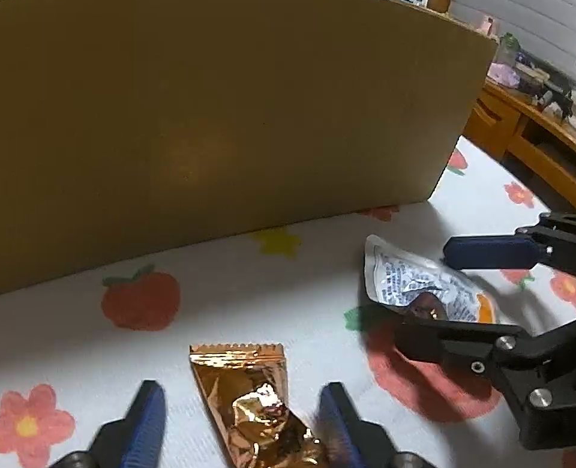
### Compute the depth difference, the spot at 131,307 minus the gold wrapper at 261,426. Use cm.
The spot at 131,307 is 4.2cm farther back.

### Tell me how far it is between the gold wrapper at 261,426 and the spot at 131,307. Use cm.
That's roughly 7.7cm.

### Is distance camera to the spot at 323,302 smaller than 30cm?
yes

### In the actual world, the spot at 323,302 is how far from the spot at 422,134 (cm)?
It's about 10.9cm.

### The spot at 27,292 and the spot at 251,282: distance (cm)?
I'd say 10.4cm.

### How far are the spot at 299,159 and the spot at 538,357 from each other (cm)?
About 12.5cm, straight-line.

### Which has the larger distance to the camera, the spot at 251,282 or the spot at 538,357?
Farther: the spot at 251,282

